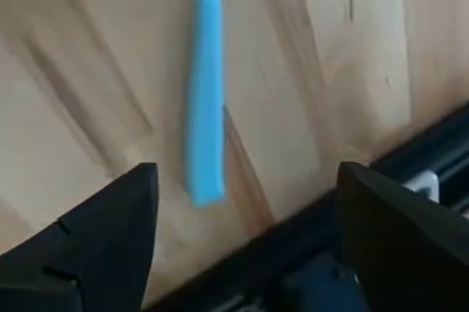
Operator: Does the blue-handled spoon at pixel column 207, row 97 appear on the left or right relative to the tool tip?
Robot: Left, as far as I can tell.
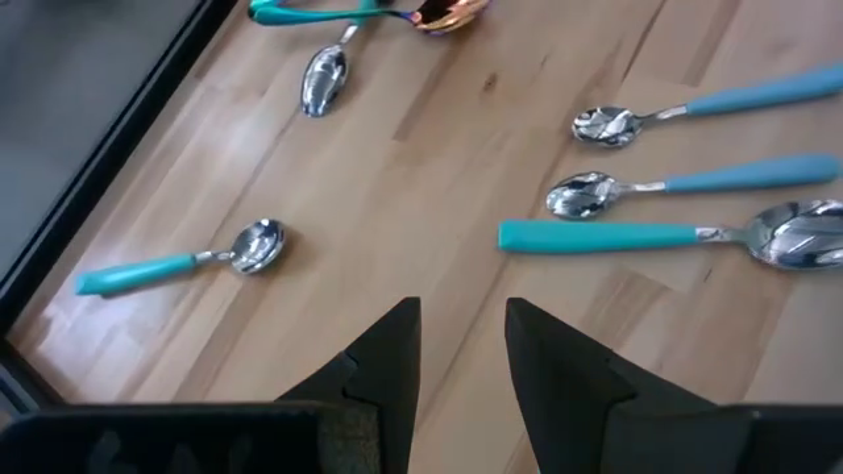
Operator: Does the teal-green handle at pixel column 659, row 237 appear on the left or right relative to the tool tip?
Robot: Right, as far as I can tell.
